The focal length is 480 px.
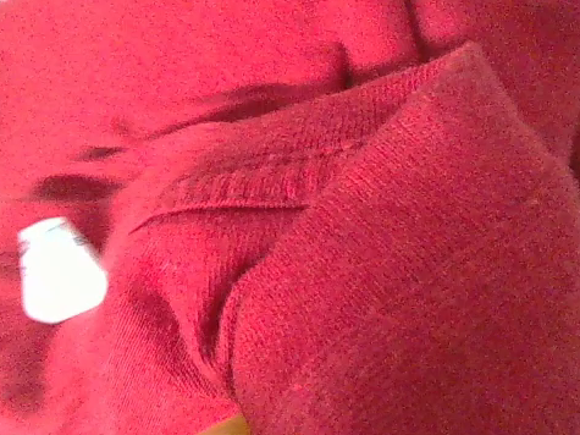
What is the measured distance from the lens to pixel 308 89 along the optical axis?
0.124 m

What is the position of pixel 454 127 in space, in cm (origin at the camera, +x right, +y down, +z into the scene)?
(2.3, -1.3, 6.8)

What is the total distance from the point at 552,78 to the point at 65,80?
0.141 m

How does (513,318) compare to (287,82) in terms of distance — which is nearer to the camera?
(513,318)

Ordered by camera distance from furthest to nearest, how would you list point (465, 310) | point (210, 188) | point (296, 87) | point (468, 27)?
point (296, 87) > point (468, 27) > point (210, 188) > point (465, 310)

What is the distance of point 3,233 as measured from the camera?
0.440ft

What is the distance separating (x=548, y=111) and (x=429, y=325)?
62 mm

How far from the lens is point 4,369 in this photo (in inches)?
4.64

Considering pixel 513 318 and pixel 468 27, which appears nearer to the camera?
pixel 513 318

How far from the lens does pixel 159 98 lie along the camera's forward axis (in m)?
0.141

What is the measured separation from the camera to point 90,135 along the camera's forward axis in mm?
151

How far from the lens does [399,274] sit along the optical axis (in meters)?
0.062

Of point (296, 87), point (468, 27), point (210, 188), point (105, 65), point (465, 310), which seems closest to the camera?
point (465, 310)

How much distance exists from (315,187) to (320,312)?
21mm

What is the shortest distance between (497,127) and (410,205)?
1.8cm

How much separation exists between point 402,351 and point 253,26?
0.328ft

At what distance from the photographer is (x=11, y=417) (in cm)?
11.4

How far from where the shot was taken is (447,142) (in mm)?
67

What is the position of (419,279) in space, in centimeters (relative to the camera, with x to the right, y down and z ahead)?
(1.7, 0.8, 6.1)

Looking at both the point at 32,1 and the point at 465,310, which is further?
the point at 32,1

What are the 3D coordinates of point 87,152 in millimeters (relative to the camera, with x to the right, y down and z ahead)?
(-64, -20, 152)

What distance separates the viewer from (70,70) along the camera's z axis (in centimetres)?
15.7

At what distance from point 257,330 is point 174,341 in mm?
22
